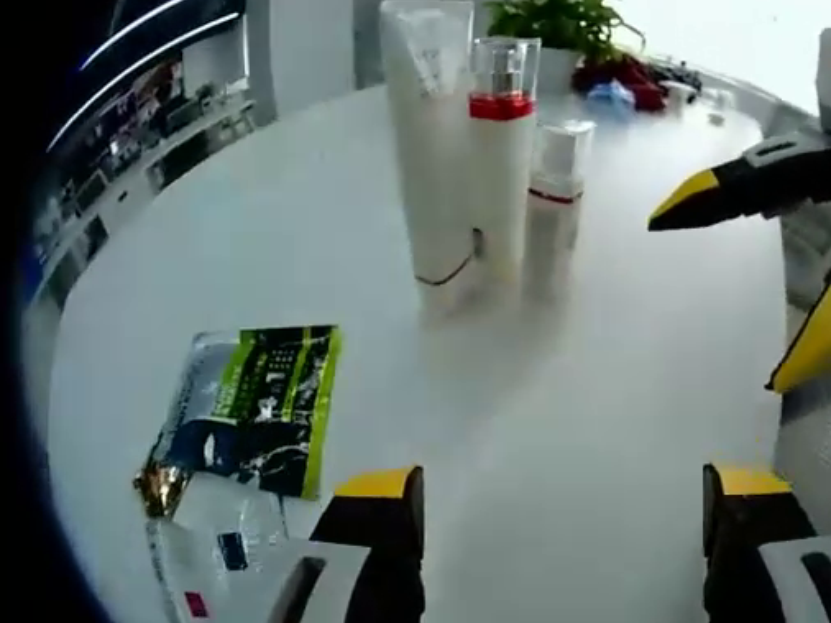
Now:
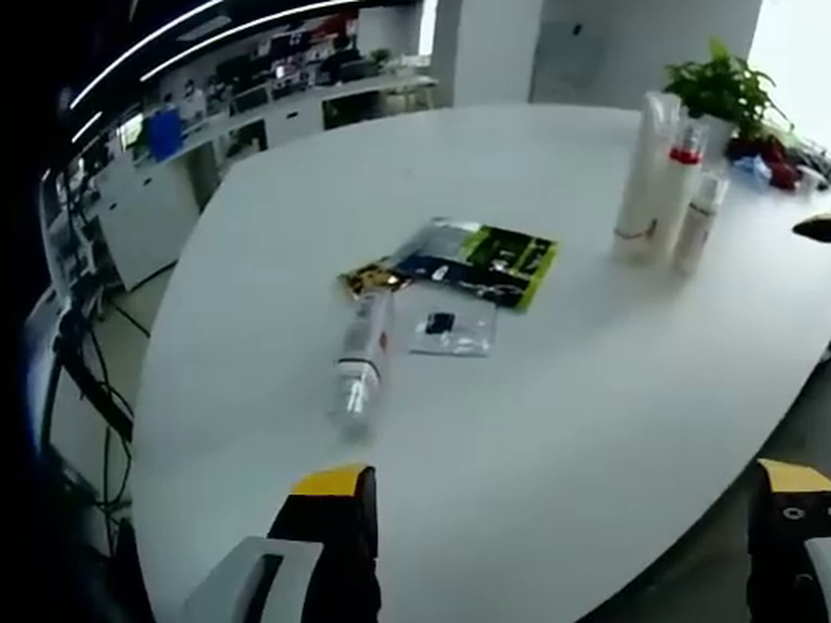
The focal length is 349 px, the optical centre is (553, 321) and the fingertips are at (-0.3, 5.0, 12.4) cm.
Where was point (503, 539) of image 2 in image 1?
out of view
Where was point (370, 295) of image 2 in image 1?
[154, 525]
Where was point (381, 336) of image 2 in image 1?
[189, 599]
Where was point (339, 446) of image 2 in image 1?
out of view
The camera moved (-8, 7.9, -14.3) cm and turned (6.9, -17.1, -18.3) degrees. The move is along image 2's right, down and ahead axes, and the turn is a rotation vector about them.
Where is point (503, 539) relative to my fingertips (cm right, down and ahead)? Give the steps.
In image 1: out of view, so can't triangulate
Estimated depth ~ 16.5 cm
Right of the camera ~ -2.8 cm
Down from the camera ~ 12.2 cm
Offset = (right, down, depth) - fingertips = (-2.8, 12.2, 16.5) - (-0.3, 5.0, 12.4) = (-2.5, 7.2, 4.1) cm
Between the fingers? no
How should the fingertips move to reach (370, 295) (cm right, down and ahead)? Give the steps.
In image 1: (154, 525)
Lens distortion: too large to triangulate
Estimated depth ~ 25.0 cm
Right of the camera ~ -14.6 cm
Down from the camera ~ -2.1 cm
Offset = (right, down, depth) - fingertips = (-14.6, -2.1, 25.0) - (-0.3, 5.0, 12.4) = (-14.3, -7.1, 12.6) cm
Between the fingers? no
